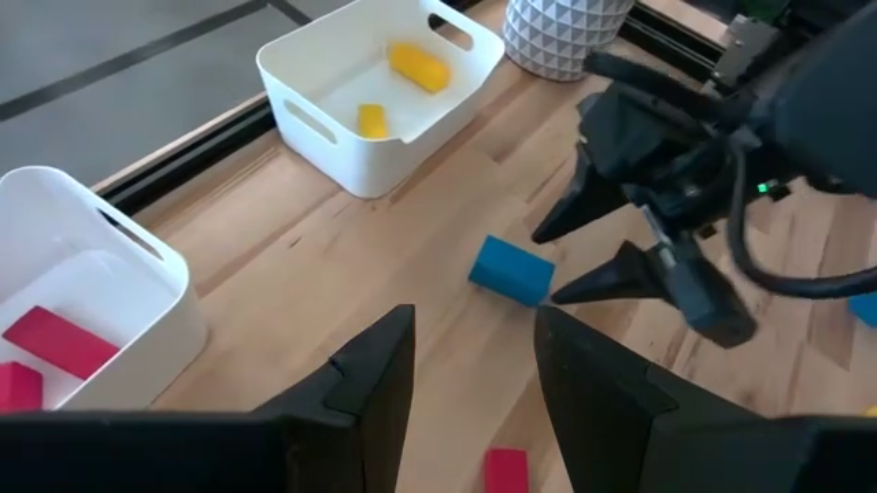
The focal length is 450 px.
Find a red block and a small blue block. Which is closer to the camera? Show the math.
Red block: at (41, 333), depth ≈ 28.2 cm
Small blue block: at (510, 271), depth ≈ 34.8 cm
Compare the depths: 28.2 < 34.8
Closer to the camera: red block
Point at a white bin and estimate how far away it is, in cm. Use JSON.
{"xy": [324, 67], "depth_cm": 43.5}
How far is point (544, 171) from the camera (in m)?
0.455
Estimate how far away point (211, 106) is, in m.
1.621
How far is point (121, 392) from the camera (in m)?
0.242
